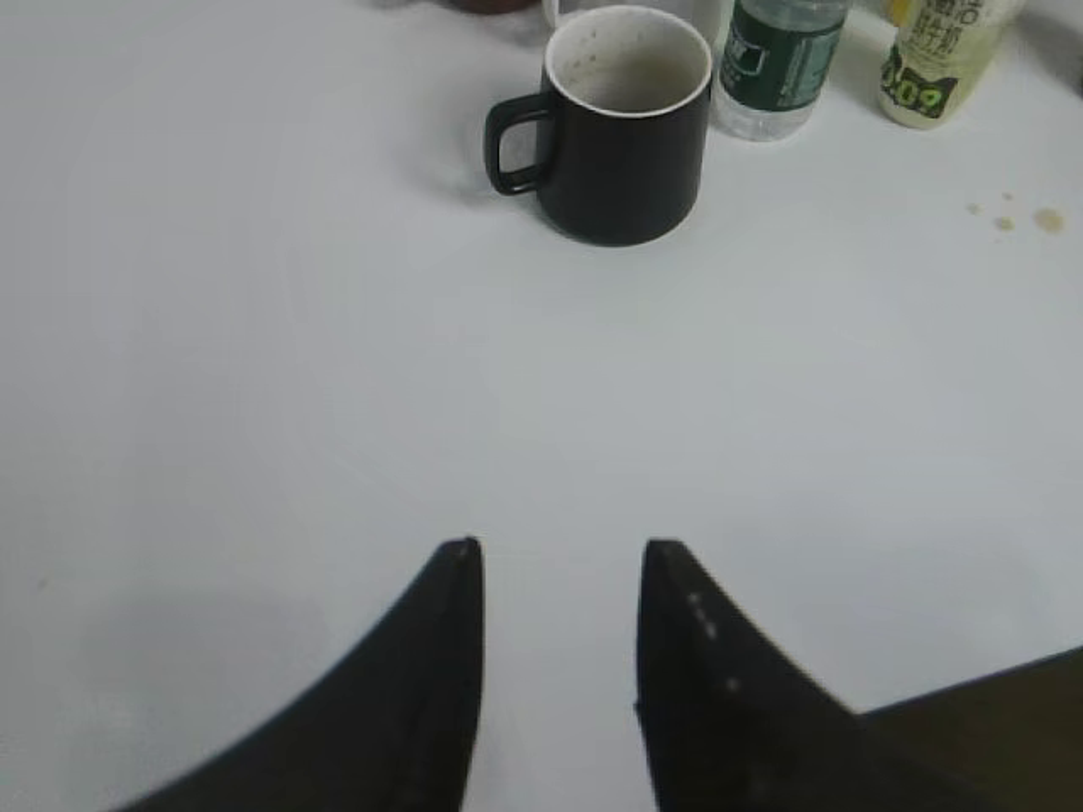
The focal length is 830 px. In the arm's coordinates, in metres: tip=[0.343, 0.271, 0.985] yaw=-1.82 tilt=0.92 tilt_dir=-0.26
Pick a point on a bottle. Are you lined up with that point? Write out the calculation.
Bottle: pixel (780, 43)
Spot straight below the gripper: (542, 791)
Error right in the image ≈ 0.118 m
Error up in the image ≈ 0.342 m
Image right, in the arm's axes = (cos(yaw), sin(yaw)) = (cos(-1.82), sin(-1.82)) = (-0.247, -0.969)
Image up, in the arm's axes = (-sin(yaw), cos(yaw)) = (0.969, -0.247)
Move = error right * image right + error up * image up = 0.118 * (-0.247, -0.969) + 0.342 * (0.969, -0.247) = (0.302, -0.199) m
Target = tip + move = (0.343, 0.271) + (0.302, -0.199) = (0.645, 0.072) m
Distance to move = sqrt(0.302^2 + (-0.199)^2) = 0.362 m
Lined up (within 0.02 m)? 0.362 >= 0.02, so no
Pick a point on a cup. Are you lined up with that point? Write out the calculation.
Cup: pixel (588, 156)
Spot straight below the gripper: (542, 791)
Error right in the image ≈ 0.019 m
Error up in the image ≈ 0.271 m
Image right, in the arm's axes = (cos(yaw), sin(yaw)) = (cos(-1.82), sin(-1.82)) = (-0.247, -0.969)
Image up, in the arm's axes = (-sin(yaw), cos(yaw)) = (0.969, -0.247)
Move = error right * image right + error up * image up = 0.019 * (-0.247, -0.969) + 0.271 * (0.969, -0.247) = (0.258, -0.085) m
Target = tip + move = (0.343, 0.271) + (0.258, -0.085) = (0.601, 0.186) m
Distance to move = sqrt(0.258^2 + (-0.085)^2) = 0.272 m
Lined up (within 0.02 m)? 0.272 >= 0.02, so no
